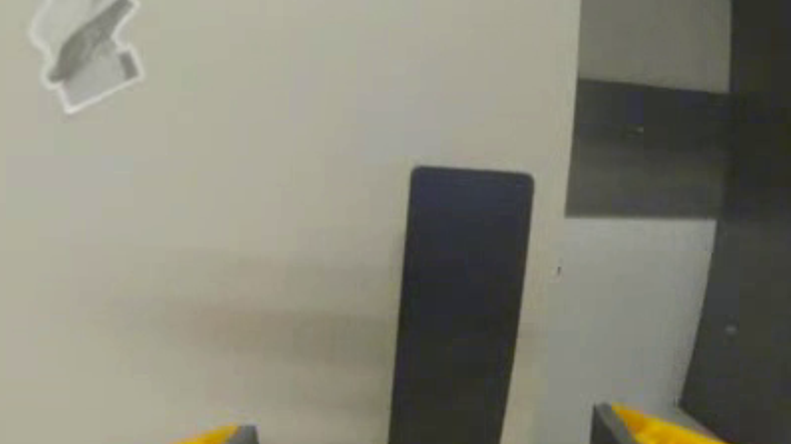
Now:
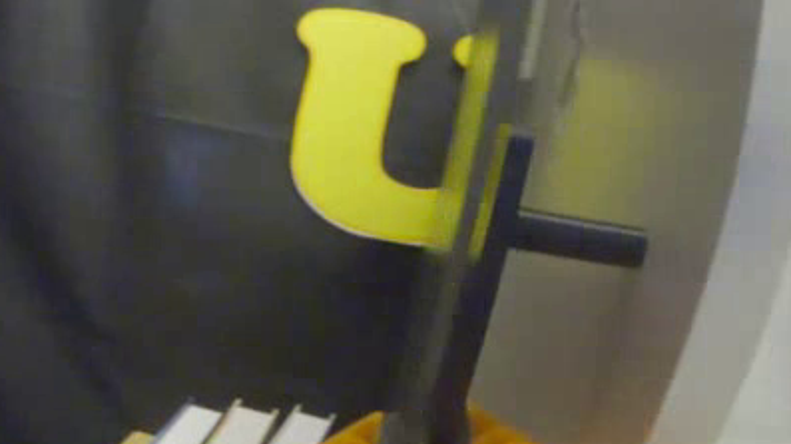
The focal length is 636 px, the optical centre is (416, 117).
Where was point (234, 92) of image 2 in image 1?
out of view
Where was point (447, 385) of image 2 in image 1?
on the gripper
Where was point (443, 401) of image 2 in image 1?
on the gripper
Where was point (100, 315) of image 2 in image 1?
out of view
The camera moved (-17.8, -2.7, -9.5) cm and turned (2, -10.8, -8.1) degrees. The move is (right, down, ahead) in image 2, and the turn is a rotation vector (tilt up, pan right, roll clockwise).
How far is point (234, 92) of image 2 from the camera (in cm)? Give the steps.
Match in image 1: out of view, so can't triangulate
Depth ≈ 70.1 cm
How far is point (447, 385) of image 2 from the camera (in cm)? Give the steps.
Match in image 1: it moves with the camera, so can't triangulate
Depth ≈ 10.4 cm
